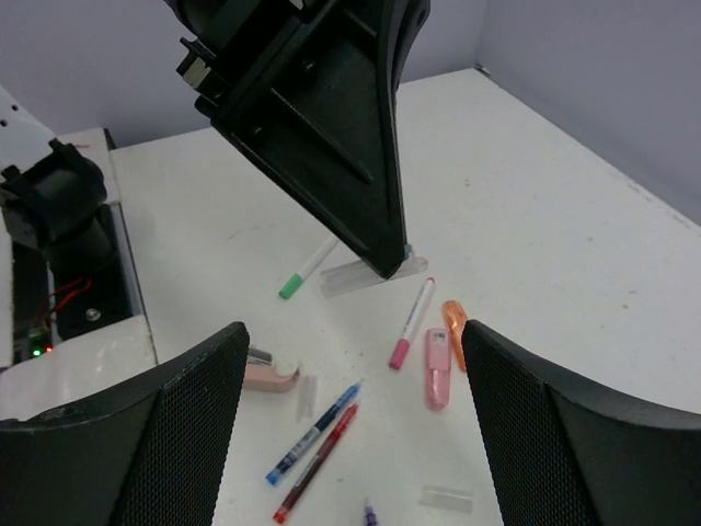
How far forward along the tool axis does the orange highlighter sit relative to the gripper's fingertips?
18.0 cm ahead.
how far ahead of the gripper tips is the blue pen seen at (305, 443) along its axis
Estimated 4.1 cm.
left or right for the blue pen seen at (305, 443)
I'd say left.
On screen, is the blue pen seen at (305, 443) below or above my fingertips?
The blue pen seen at (305, 443) appears below the fingertips in the picture.
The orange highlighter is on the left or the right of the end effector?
Right, that's it.
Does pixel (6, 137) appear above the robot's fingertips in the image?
Yes.
